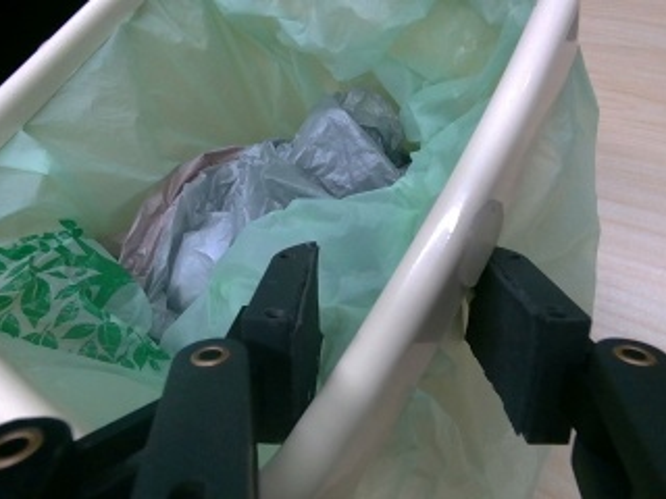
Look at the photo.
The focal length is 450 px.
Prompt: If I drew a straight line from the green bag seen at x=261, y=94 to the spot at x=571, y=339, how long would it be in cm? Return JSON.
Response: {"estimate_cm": 16.8}

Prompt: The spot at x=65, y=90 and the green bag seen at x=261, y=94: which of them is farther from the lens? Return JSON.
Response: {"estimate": "green bag seen at x=261, y=94"}

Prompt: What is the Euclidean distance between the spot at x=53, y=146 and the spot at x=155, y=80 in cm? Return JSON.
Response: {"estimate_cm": 4.6}

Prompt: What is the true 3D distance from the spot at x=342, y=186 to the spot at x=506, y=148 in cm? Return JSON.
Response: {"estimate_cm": 9.9}

